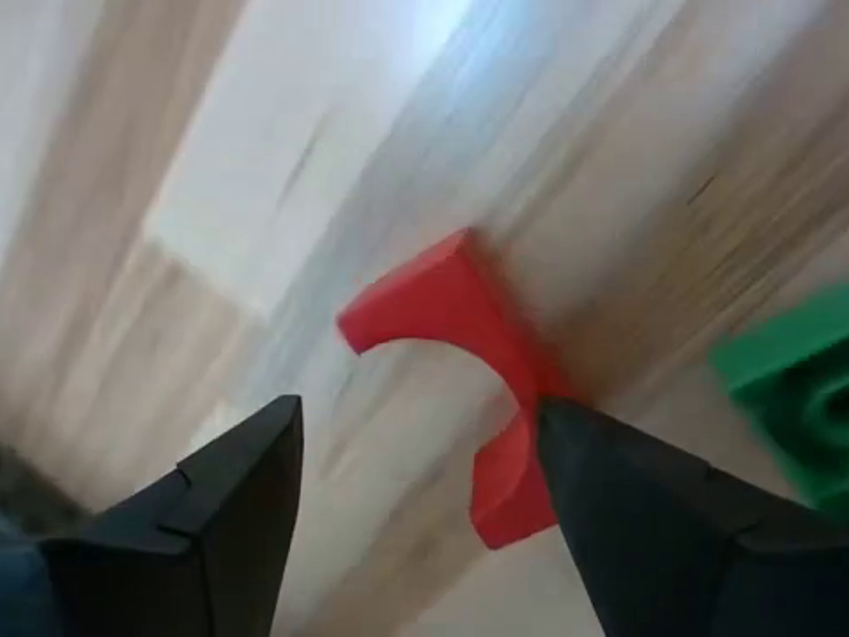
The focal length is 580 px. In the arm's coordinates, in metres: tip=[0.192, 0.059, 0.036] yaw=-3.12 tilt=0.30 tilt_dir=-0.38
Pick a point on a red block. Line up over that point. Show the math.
Red block: at (437, 299)
Going straight down, the gripper lands at: (447, 366)
Gap right in the picture ≈ -0.001 m
Gap up in the picture ≈ 0.020 m
Picture right, in the arm's axes = (cos(yaw), sin(yaw)) = (cos(-3.12), sin(-3.12)) = (-1.000, -0.022)
Picture up, in the arm's axes = (-sin(yaw), cos(yaw)) = (0.022, -1.000)
Move = gap right × picture right + gap up × picture up = -0.001 × (-1.000, -0.022) + 0.020 × (0.022, -1.000) = (0.001, -0.020) m
Target = tip + move = (0.192, 0.059) + (0.001, -0.020) = (0.193, 0.039) m
Distance to move = √(0.001² + (-0.020)²) = 0.02002 m
Lined up before the move (within 0.02 m)? 0.02002 ≥ 0.02, so no
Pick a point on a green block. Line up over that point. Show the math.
Green block: at (823, 370)
Going straight down, the gripper lands at: (447, 366)
Gap right in the picture ≈ 0.070 m
Gap up in the picture ≈ 0.012 m
Picture right, in the arm's axes = (cos(yaw), sin(yaw)) = (cos(-3.12), sin(-3.12)) = (-1.000, -0.022)
Picture up, in the arm's axes = (-sin(yaw), cos(yaw)) = (0.022, -1.000)
Move = gap right × picture right + gap up × picture up = 0.070 × (-1.000, -0.022) + 0.012 × (0.022, -1.000) = (-0.070, -0.014) m
Target = tip + move = (0.192, 0.059) + (-0.070, -0.014) = (0.122, 0.045) m
Distance to move = √((-0.070)² + (-0.014)²) = 0.071 m
Lined up before the move (within 0.02 m)? 0.071 ≥ 0.02, so no
